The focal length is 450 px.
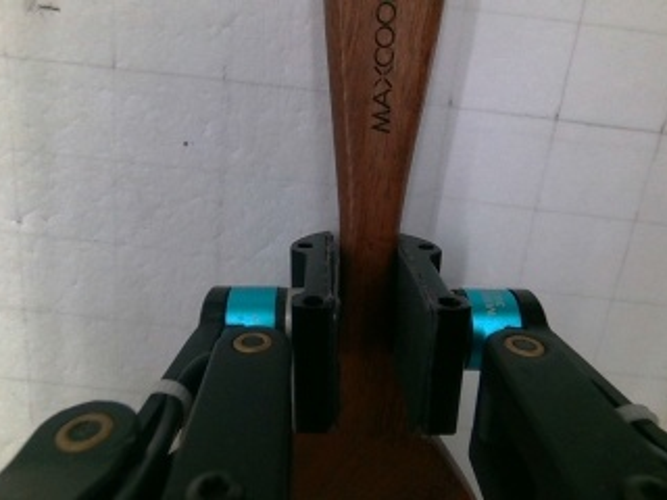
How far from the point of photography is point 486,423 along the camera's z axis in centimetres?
7.0

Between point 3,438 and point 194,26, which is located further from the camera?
point 3,438

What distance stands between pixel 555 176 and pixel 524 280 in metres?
0.025

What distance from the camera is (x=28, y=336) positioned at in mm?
108

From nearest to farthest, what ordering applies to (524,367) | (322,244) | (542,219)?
(524,367)
(322,244)
(542,219)

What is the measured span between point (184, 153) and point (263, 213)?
0.072 feet

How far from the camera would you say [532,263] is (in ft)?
0.352

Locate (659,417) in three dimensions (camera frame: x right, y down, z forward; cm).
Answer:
(8.4, 4.3, 11.8)

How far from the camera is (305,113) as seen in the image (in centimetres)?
9.7

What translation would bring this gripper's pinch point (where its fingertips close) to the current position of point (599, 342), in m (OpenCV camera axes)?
(0.059, 0.017, 0.000)

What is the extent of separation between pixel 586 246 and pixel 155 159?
101 millimetres

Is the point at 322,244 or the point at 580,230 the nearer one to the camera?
the point at 322,244

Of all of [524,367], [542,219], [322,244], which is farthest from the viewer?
[542,219]

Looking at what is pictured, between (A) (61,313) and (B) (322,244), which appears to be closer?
(B) (322,244)

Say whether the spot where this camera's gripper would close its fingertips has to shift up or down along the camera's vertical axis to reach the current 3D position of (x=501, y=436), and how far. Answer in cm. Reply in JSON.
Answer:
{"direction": "down", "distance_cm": 2.1}

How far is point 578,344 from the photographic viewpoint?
0.370 ft

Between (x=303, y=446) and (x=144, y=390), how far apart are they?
1.90 inches

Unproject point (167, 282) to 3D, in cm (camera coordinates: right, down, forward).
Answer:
(-3.9, 0.8, 10.6)

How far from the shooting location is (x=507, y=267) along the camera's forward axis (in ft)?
0.353

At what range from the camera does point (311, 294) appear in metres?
0.071

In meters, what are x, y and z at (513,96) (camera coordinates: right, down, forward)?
(0.039, -0.033, 0.098)

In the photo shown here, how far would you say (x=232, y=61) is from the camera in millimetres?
94

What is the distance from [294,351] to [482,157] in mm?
62

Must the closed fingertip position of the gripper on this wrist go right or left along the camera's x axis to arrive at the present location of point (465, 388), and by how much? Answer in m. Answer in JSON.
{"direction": "right", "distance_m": 0.023}

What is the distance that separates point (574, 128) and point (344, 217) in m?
0.057

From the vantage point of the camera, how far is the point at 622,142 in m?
0.101

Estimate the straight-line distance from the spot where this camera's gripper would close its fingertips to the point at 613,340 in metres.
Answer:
0.064
